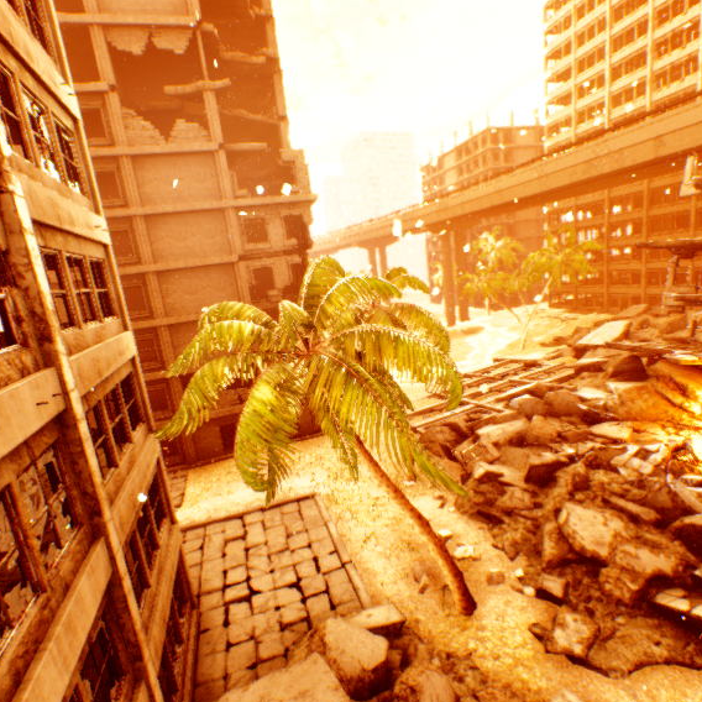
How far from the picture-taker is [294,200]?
2403 centimetres

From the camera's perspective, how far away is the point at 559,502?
1453 cm

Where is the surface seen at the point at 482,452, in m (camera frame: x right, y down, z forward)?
(6.90, 5.38, 21.02)

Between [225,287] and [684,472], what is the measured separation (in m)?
23.9

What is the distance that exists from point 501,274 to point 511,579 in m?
53.1

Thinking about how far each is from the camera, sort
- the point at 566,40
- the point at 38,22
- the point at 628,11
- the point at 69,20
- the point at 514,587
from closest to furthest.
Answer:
the point at 38,22 → the point at 514,587 → the point at 69,20 → the point at 628,11 → the point at 566,40

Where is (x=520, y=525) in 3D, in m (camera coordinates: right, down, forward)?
(6.20, 6.41, 14.64)

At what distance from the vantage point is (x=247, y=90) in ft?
95.6

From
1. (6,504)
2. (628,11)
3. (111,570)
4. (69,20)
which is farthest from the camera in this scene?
(628,11)

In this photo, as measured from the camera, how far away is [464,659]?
1041cm

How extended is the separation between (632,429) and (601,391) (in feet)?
11.6

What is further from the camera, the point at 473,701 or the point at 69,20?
the point at 69,20

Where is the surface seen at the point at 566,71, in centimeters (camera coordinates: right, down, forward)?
(2983, -3882, 5604)

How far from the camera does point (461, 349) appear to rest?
191 ft

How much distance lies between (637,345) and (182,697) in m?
25.9

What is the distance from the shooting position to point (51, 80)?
8.18 metres

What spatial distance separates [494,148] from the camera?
69118 mm

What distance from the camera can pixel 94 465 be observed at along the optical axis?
6.57 m

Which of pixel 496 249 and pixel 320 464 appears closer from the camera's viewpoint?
pixel 320 464

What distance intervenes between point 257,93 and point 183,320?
1901cm

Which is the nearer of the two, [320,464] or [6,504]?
[6,504]

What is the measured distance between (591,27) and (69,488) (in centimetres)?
7166

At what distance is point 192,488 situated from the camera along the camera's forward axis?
22.3 m
